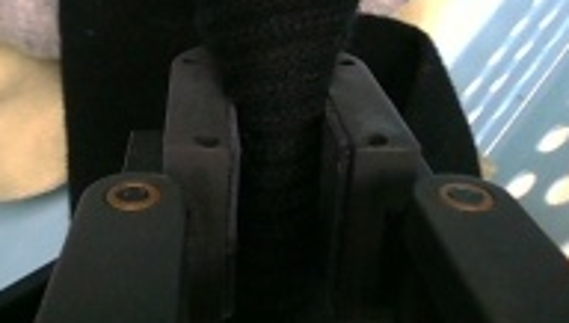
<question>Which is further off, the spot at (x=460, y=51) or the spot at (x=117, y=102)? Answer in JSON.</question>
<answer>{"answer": "spot at (x=460, y=51)"}</answer>
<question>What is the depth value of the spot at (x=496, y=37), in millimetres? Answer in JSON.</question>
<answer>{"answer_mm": 186}</answer>
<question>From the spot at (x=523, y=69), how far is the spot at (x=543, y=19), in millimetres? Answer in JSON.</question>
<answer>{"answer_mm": 17}</answer>
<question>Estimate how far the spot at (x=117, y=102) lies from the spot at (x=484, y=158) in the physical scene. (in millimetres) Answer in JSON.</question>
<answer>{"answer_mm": 109}</answer>
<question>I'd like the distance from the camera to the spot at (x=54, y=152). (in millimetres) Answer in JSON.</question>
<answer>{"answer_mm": 153}</answer>
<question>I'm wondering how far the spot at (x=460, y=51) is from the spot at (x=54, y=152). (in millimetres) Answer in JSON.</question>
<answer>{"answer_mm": 113}</answer>
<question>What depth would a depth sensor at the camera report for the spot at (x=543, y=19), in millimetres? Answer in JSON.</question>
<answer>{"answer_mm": 188}</answer>
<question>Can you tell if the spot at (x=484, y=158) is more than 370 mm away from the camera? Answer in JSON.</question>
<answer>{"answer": false}</answer>
